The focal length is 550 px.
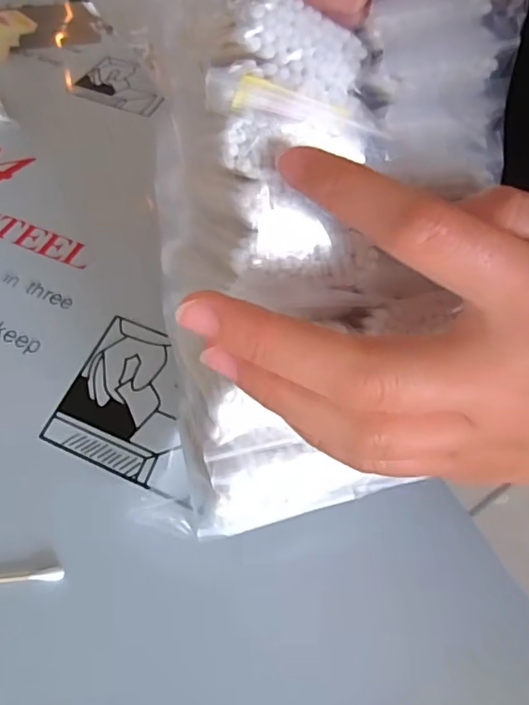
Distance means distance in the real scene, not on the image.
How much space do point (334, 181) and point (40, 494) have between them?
0.688 feet

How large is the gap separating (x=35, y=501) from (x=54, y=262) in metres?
0.16

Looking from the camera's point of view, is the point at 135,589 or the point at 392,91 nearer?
the point at 392,91

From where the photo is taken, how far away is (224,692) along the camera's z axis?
24.5cm

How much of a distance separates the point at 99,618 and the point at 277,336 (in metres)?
0.17

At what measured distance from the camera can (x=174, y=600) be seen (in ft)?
0.85

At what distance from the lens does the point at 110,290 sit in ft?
1.13

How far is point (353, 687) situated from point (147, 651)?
0.09m

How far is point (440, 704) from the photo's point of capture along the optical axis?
10.36 inches

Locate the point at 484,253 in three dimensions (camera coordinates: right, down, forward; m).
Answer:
(0.052, -0.026, 0.142)

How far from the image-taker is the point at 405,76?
180mm

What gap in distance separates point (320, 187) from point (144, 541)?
0.19 metres

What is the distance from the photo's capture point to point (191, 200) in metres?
0.22

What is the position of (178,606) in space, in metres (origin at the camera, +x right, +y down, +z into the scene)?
(-0.041, 0.106, 0.260)

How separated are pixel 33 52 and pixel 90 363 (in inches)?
16.29

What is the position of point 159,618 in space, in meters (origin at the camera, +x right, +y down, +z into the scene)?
(-0.048, 0.110, 0.255)

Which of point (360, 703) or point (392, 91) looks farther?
point (360, 703)

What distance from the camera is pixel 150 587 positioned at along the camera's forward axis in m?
0.26

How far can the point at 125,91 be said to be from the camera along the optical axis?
19.37 inches

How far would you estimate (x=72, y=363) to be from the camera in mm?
310
